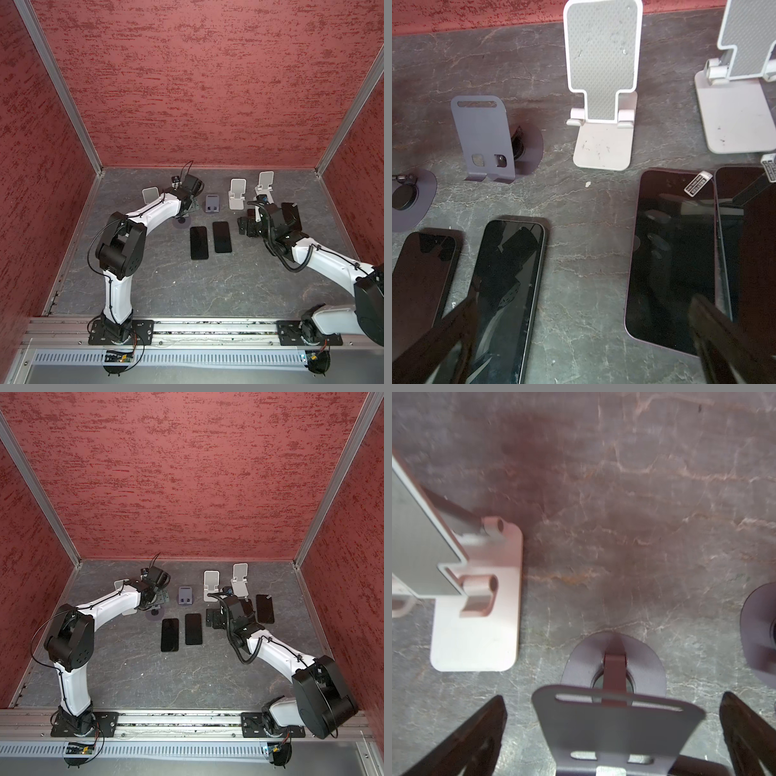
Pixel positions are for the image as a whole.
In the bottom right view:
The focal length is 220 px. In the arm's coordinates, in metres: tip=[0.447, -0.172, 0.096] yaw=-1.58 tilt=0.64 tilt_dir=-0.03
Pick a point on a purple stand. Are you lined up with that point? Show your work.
Purple stand: at (616, 728)
Spot straight below the gripper: (613, 704)
Offset right in the picture ≈ 0.001 m
Offset up in the picture ≈ -0.003 m
Picture right, in the arm's axes = (cos(yaw), sin(yaw)) = (cos(-1.58), sin(-1.58)) = (-0.009, -1.000)
Picture up, in the arm's axes = (-sin(yaw), cos(yaw)) = (1.000, -0.009)
Move = offset right × picture right + offset up × picture up = 0.001 × (-0.009, -1.000) + (-0.003) × (1.000, -0.009) = (-0.003, -0.001) m
Goal = tip + move = (0.447, -0.172) + (-0.003, -0.001) = (0.444, -0.173) m
Distance to move = √((-0.003)² + (-0.001)²) = 0.003 m
Lined up (within 0.02 m)? 0.003 < 0.02, so yes
